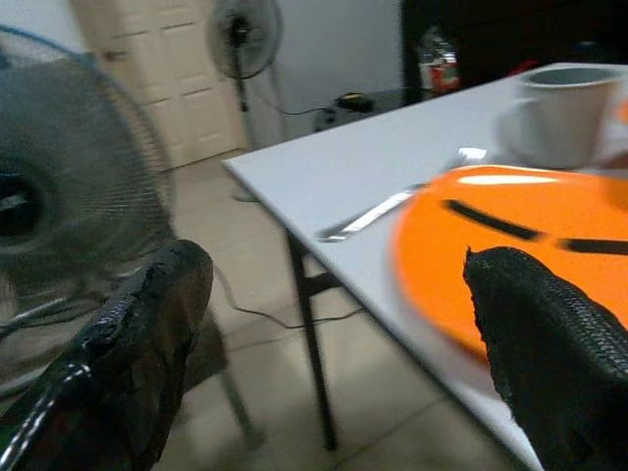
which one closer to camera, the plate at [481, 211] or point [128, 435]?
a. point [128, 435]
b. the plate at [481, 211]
a
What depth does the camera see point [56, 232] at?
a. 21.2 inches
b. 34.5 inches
a
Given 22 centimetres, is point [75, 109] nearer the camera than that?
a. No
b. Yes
a
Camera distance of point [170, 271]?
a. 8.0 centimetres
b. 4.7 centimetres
a
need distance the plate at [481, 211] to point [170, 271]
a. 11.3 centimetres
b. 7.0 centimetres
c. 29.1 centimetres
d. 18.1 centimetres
c
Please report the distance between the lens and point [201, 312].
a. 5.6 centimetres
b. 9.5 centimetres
b
